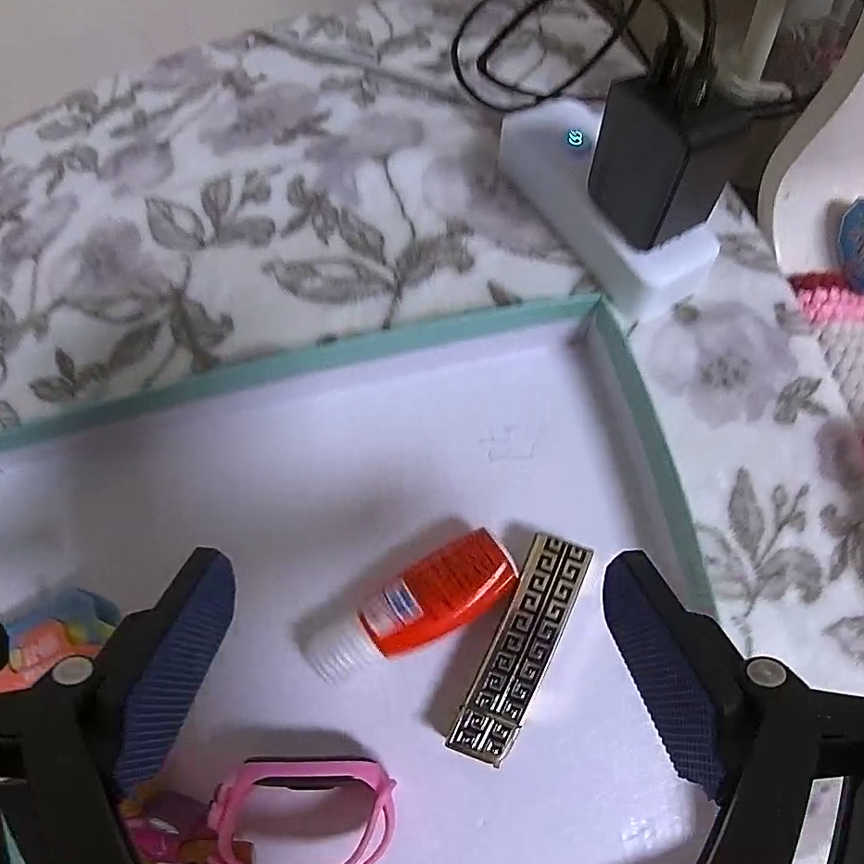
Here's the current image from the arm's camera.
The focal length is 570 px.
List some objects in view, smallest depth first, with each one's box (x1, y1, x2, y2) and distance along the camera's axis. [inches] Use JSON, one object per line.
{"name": "patterned metal lighter", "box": [446, 533, 592, 767], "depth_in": 6.3}
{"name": "black power adapter", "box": [588, 74, 751, 250], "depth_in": 6.8}
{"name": "red glue bottle", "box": [302, 528, 517, 681], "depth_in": 6.9}
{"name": "white power strip", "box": [500, 99, 718, 320], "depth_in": 9.5}

